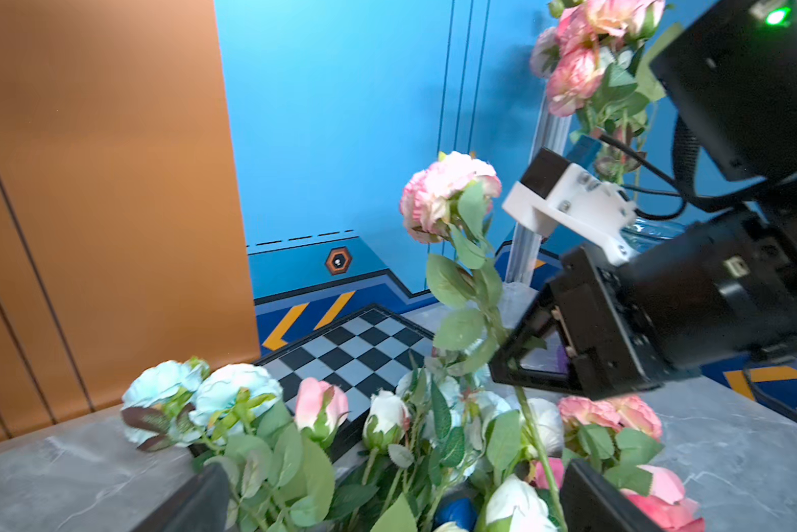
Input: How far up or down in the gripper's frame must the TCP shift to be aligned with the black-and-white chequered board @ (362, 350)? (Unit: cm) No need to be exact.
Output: down 20
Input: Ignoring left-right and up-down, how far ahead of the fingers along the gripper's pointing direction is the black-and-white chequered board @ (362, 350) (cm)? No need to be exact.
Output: 32
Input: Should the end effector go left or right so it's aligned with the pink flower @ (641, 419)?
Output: right
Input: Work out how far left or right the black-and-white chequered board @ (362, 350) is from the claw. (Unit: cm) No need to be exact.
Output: left 5
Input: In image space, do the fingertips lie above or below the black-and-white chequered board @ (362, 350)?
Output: below
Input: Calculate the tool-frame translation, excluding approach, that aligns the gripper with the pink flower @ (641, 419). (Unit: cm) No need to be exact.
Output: right 26; down 20
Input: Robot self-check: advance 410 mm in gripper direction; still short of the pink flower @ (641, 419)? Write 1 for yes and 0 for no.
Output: 0
